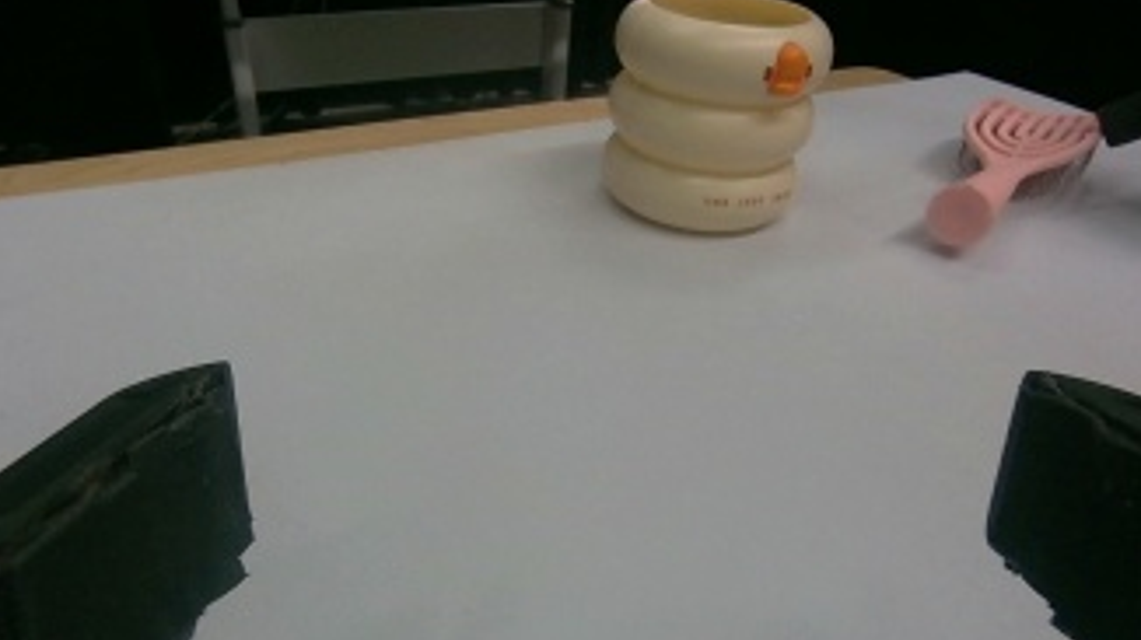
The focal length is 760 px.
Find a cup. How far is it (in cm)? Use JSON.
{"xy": [722, 47], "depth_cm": 32.8}
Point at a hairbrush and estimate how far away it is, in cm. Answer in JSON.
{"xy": [1027, 145], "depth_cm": 43.5}
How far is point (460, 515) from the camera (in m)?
0.227
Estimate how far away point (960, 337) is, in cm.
32.4
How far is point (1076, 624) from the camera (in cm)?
7.9
